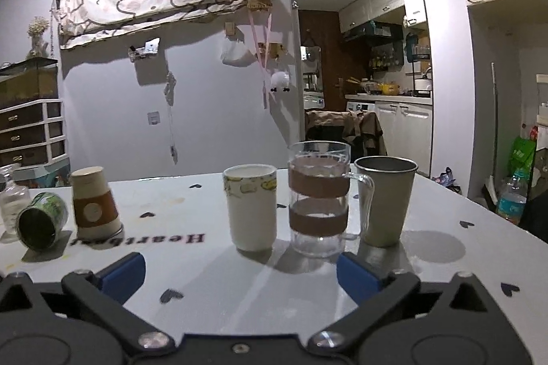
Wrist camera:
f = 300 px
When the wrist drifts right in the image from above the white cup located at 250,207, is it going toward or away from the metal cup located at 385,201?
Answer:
Toward.
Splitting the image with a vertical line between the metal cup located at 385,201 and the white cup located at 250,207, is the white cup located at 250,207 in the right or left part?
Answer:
Left.
